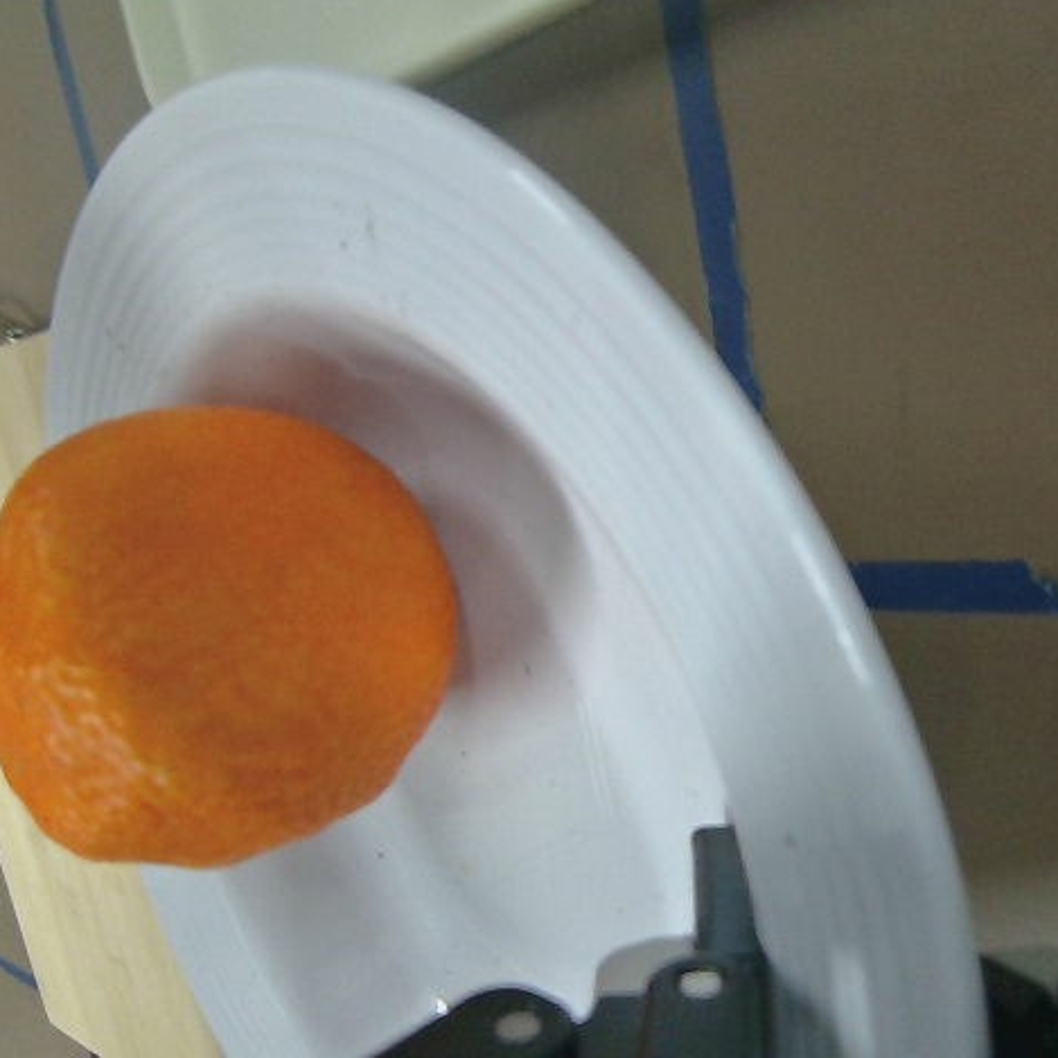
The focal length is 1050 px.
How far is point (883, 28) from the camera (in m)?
0.176
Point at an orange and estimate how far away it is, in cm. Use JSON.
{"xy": [213, 607], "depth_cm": 12.9}
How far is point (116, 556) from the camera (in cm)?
12.6
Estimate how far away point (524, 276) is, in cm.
10.7
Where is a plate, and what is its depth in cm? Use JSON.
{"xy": [307, 244], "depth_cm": 12.9}
